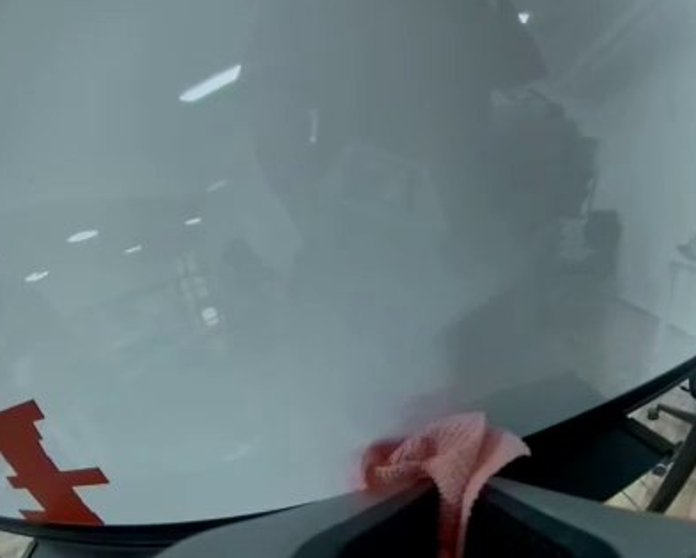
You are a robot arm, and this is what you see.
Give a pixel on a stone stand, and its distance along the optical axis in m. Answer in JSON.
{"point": null, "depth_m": null}
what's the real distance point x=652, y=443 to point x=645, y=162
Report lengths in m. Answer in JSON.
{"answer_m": 0.166}
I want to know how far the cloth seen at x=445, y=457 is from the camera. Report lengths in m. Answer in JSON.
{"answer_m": 0.081}
